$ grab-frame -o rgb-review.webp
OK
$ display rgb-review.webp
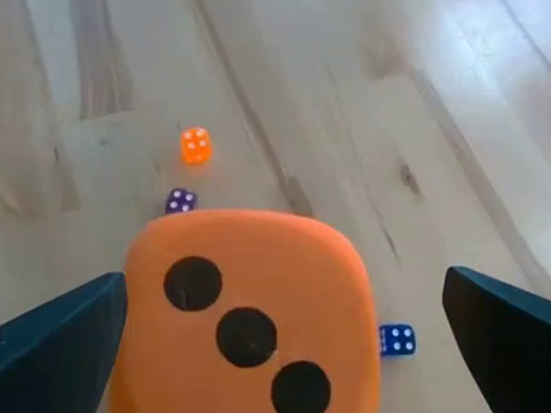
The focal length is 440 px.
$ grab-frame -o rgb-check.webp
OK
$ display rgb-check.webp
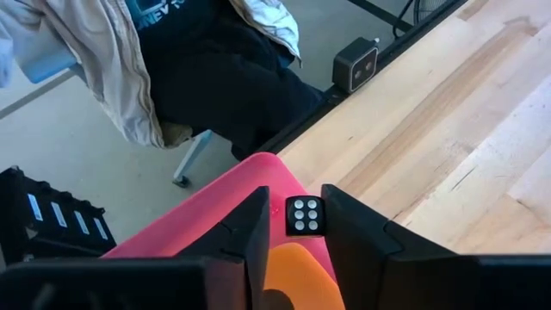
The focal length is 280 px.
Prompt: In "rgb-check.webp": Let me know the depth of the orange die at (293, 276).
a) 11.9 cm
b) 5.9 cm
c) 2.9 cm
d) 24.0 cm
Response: a)

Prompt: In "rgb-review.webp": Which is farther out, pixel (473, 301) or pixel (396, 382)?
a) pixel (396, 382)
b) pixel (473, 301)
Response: a)

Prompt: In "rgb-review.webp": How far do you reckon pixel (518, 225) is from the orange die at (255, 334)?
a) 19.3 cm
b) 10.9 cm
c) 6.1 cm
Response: a)

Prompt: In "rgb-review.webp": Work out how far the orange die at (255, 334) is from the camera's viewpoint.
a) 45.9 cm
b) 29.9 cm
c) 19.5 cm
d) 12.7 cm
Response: d)

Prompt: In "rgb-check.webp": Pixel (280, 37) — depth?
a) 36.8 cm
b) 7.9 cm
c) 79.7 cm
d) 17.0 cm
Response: c)

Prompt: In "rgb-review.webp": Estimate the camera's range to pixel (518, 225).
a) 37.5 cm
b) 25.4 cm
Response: b)

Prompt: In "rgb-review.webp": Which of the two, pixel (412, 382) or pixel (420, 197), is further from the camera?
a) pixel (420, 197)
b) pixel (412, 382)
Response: a)

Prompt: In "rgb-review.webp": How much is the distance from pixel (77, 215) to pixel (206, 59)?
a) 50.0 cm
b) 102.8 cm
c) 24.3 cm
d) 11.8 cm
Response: d)

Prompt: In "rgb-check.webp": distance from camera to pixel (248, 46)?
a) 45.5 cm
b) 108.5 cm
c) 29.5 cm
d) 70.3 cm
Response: d)

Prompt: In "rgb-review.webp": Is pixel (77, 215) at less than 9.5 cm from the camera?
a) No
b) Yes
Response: a)

